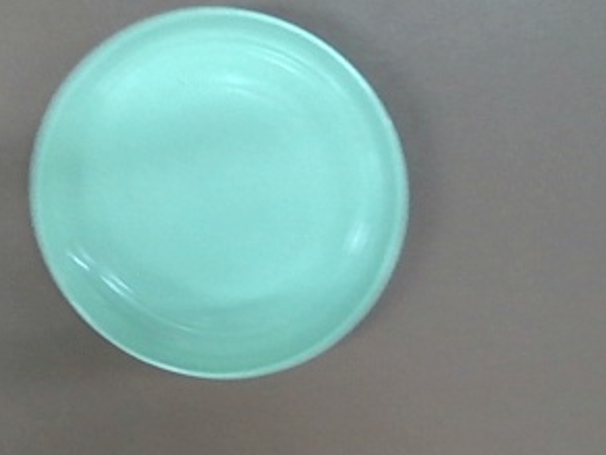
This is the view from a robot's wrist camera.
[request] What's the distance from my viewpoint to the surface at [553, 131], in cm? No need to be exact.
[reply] ~44 centimetres
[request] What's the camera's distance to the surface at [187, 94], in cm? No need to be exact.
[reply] ~43 centimetres
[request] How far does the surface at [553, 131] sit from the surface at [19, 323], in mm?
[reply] ~321 millimetres
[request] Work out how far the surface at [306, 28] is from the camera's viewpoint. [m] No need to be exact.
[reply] ~0.43 metres
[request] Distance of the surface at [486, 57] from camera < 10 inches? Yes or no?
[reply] no
